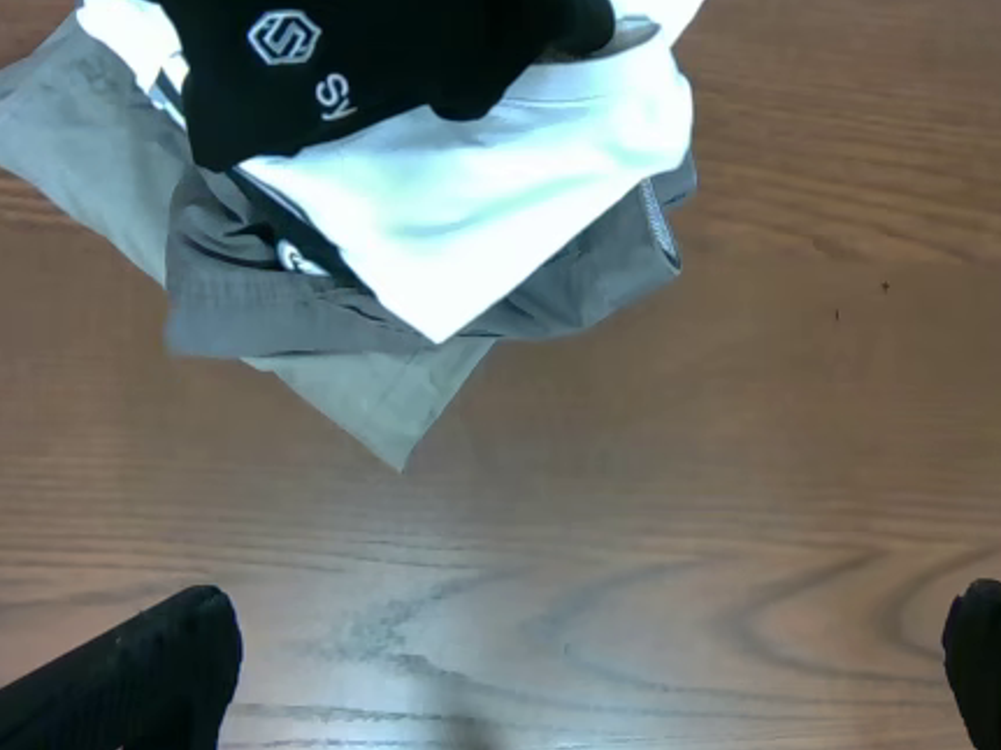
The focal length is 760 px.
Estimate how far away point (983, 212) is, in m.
0.485
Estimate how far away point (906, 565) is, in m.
0.458
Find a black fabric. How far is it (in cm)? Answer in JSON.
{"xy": [437, 10], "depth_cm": 26.8}
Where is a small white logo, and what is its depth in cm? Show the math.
Location: (282, 33)
Endpoints: (249, 37), (319, 37)
Size in pixels = 319 − 249 = 70 px
True size ≈ 2.2 cm
Distance = focal length × true size ÷ size in pixels = 760 × 2.2 ÷ 70 = 23.9 cm
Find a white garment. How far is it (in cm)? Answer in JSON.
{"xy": [447, 203], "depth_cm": 31.8}
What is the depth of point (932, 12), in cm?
49.0
